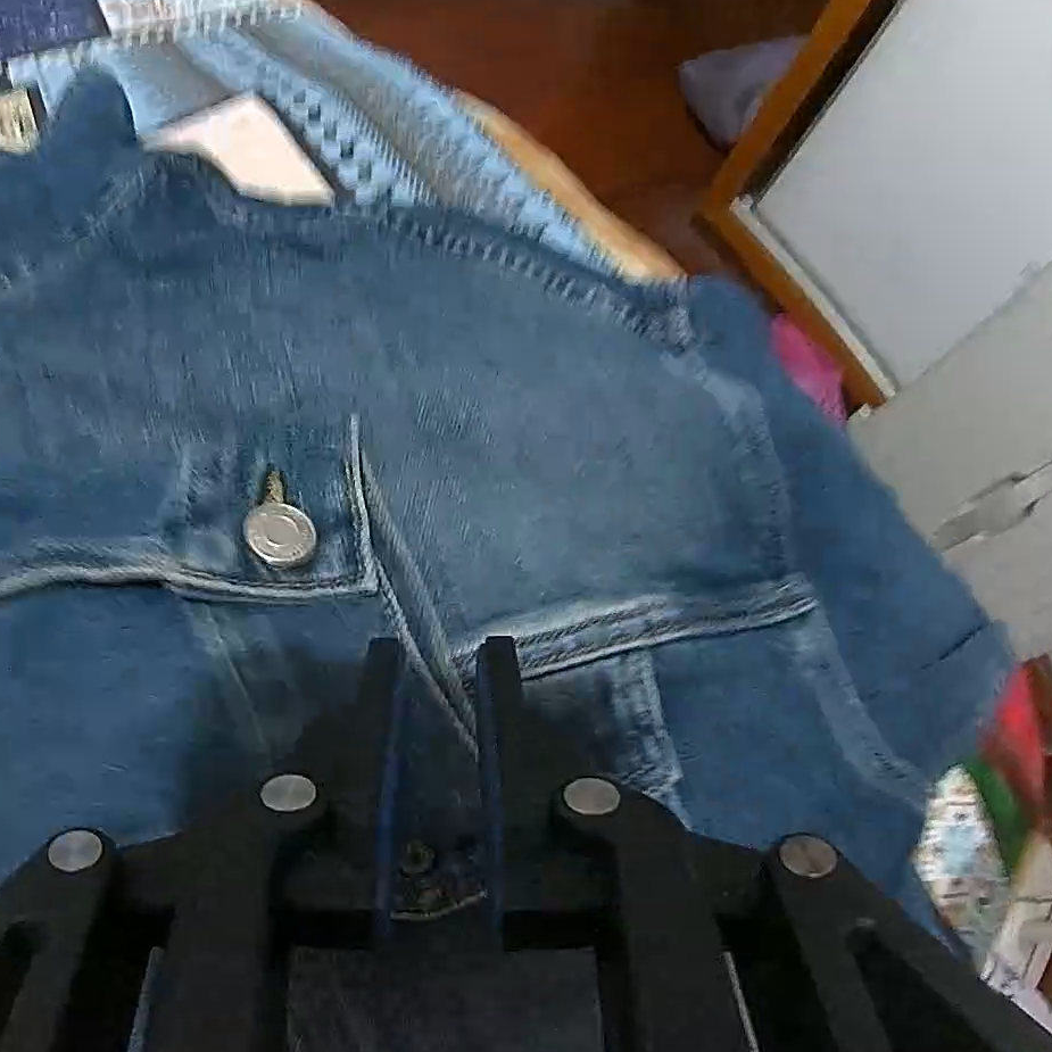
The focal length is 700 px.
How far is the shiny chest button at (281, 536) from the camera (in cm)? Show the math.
Real size ≈ 1.8 cm
Opposite edges: (253, 508), (306, 561)
Apparent size = √((306 − 253)² + (561 − 508)²) = 75 px
Depth = focal length × real size ÷ apparent size = 700 × 1.8 ÷ 75 = 16.8 cm
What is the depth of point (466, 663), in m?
0.163
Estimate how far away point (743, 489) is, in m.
0.203
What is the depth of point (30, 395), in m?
0.174
